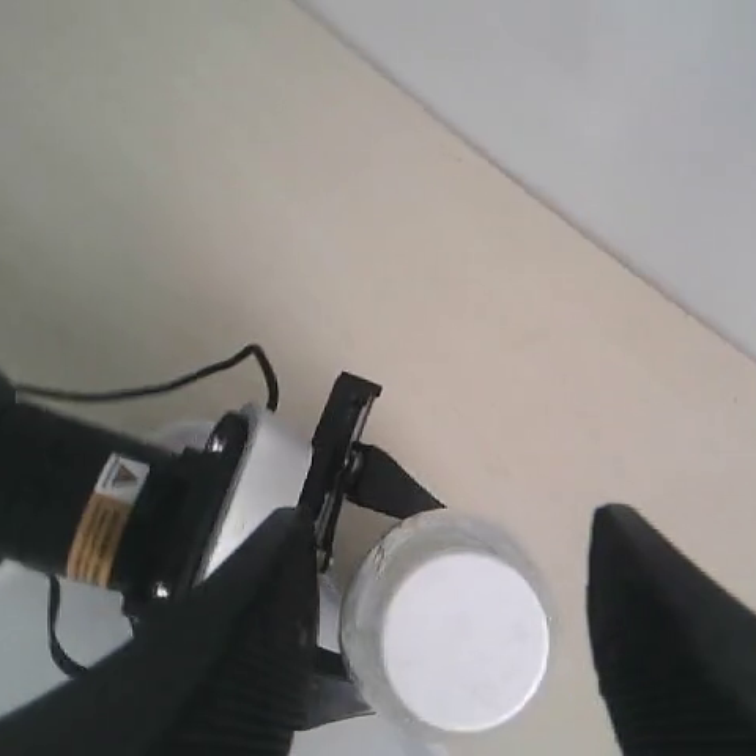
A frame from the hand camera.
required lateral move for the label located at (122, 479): left
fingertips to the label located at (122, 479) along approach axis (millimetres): 147
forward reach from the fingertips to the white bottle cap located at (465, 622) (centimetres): 3
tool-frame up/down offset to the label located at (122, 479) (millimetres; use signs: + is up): -69
